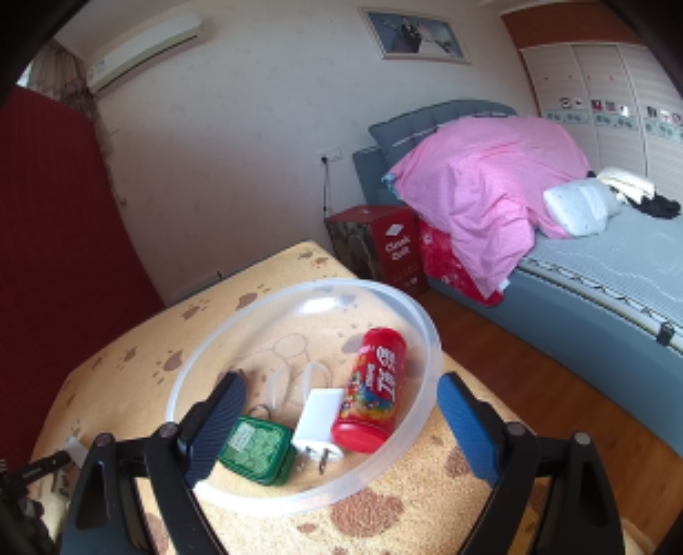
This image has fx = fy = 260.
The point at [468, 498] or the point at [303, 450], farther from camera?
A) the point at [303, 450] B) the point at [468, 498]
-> A
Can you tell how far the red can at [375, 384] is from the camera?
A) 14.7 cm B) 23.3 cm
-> A
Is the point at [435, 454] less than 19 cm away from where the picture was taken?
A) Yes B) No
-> A
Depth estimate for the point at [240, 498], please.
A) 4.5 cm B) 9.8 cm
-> B
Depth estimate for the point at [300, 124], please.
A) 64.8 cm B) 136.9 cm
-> B
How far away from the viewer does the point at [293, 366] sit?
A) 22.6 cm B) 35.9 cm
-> A
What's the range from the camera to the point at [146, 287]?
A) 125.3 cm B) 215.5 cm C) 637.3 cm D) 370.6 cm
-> A
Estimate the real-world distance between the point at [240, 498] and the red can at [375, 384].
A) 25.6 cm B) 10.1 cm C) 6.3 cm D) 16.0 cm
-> B
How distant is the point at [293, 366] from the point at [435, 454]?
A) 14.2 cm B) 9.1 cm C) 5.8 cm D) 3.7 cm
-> A
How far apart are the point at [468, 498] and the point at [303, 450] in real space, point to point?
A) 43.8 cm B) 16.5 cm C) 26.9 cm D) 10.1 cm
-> D
